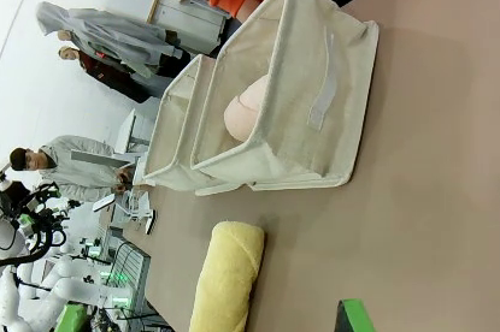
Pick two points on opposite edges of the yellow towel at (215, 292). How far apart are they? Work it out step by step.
Physical size ≈ 7.7 cm
Endpoints: (196, 288), (247, 300)
Size in pixels = √((247 − 196)² + (300 − 288)²) = 52 px
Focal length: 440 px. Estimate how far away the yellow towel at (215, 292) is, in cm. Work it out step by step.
Depth = focal length × physical size / size in pixels = 440 × 7.7 / 52 = 65.2 cm
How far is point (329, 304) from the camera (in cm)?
46.5
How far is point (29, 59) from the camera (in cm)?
450.7
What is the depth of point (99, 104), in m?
4.792
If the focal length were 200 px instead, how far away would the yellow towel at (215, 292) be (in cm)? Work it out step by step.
Depth = focal length × physical size / size in pixels = 200 × 7.7 / 52 = 29.6 cm
